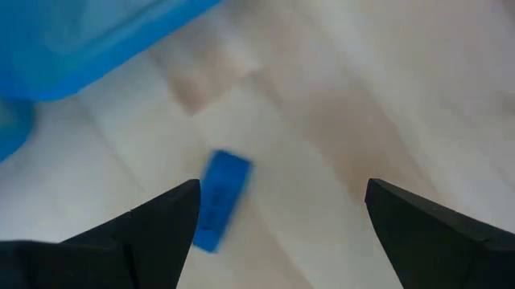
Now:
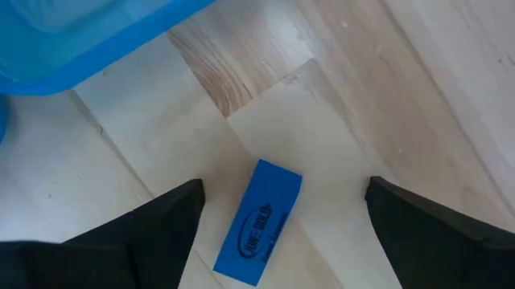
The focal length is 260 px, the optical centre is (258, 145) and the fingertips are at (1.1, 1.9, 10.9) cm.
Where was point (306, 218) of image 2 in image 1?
[257, 198]
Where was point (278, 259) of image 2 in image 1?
[234, 231]
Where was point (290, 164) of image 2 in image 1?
[242, 154]
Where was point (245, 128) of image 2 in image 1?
[205, 124]
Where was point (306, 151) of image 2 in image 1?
[253, 143]
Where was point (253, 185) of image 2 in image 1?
[213, 168]
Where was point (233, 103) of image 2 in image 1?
[197, 106]
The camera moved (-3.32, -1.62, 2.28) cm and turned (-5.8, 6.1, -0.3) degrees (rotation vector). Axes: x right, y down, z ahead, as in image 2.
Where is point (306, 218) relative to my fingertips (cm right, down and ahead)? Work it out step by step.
Same point in image 1: (257, 198)
Lens distortion: small
With the camera's turn undone = (257, 198) rotated by (5.8, -6.1, 0.3) degrees = (229, 171)
Parallax in x = 229 - 306 = -77 px
Pixels from centre = 229 - 258 = -29 px
Depth = (focal length × move right - pixels from centre × move ahead) / parallax = (260 × (-3.32) - (-29) × 2.28) / (-77) = (-863.2 - (-66.12)) / (-77) = -797.08 / (-77) = 10.4 cm
Right of the camera = (x - centre x) × depth / focal length = (306 - 258) × 10.4 / 260 = 1.9 cm
Down from the camera = (y - centre y) × depth / focal length = (218 - 145) × 10.4 / 260 = 2.9 cm
Offset = (right, down, depth) - fingertips = (1.9, 2.9, 10.4) - (1.1, 1.9, 10.9) = (0.8, 1.0, -0.5) cm
Between the fingers? yes
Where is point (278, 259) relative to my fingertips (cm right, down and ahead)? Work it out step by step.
Same point in image 1: (234, 231)
Lens distortion: small
With the camera's turn undone = (234, 231) rotated by (5.8, -6.1, 0.3) degrees = (206, 204)
Parallax in x = 206 - 278 = -72 px
Pixels from centre = 206 - 258 = -52 px
Depth = (focal length × move right - pixels from centre × move ahead) / parallax = (260 × (-3.32) - (-52) × 2.28) / (-72) = (-863.2 - (-118.56)) / (-72) = -744.64 / (-72) = 10.3 cm
Right of the camera = (x - centre x) × depth / focal length = (278 - 258) × 10.3 / 260 = 0.8 cm
Down from the camera = (y - centre y) × depth / focal length = (259 - 145) × 10.3 / 260 = 4.5 cm
Offset = (right, down, depth) - fingertips = (0.8, 4.5, 10.3) - (1.1, 1.9, 10.9) = (-0.3, 2.6, -0.6) cm
Between the fingers? no
